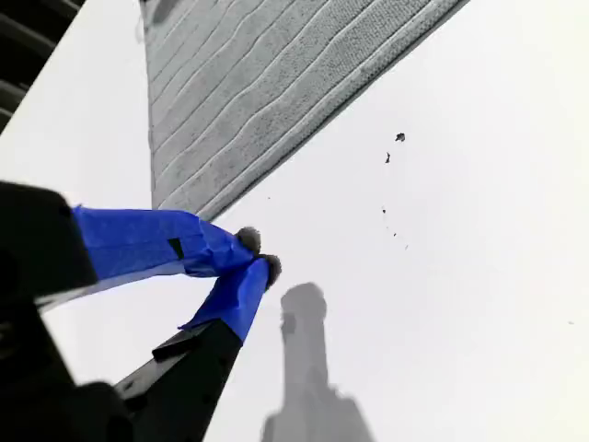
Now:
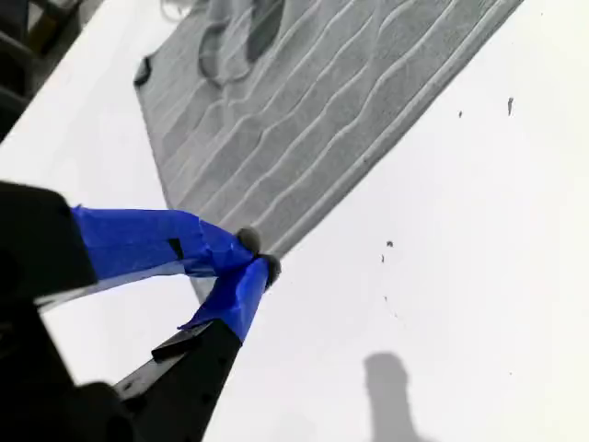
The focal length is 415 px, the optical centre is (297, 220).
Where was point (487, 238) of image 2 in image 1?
[555, 120]
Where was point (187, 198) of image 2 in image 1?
[176, 109]
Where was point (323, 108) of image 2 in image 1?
out of view
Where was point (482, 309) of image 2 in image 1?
[534, 230]
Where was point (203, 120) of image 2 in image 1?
[205, 18]
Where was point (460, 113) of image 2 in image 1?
out of view
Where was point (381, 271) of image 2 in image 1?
[384, 179]
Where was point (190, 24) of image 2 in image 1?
out of view
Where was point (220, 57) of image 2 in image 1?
out of view
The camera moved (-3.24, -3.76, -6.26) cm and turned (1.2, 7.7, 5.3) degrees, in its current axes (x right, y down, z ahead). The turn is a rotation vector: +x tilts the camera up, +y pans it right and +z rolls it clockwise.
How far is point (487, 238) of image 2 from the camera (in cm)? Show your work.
Match in image 1: (555, 120)
Lens distortion: small
With the camera's turn undone = (555, 120) rotated by (-1.2, -7.7, -5.3) degrees = (473, 116)
Disparity in y = 116 − 238 = -122 px
Pixels from centre = 116 − 220 = -104 px
Depth = (focal length × move down − pixels from centre × move ahead) / disparity = (415 × (-3.76) − (-104) × (-6.26)) / (-122) = (-1560.4 − 651.04) / (-122) = -2211.44 / (-122) = 18.1 cm
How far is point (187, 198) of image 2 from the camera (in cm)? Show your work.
Match in image 1: (176, 109)
Lens distortion: small
With the camera's turn undone = (176, 109) rotated by (-1.2, -7.7, -5.3) degrees = (103, 128)
Disparity in x = 103 − 187 = -84 px
Pixels from centre = 103 − 297 = -194 px
Depth = (focal length × move right − pixels from centre × move ahead) / disparity = (415 × (-3.24) − (-194) × (-6.26)) / (-84) = (-1344.6 − 1214.44) / (-84) = -2559.04 / (-84) = 30.5 cm
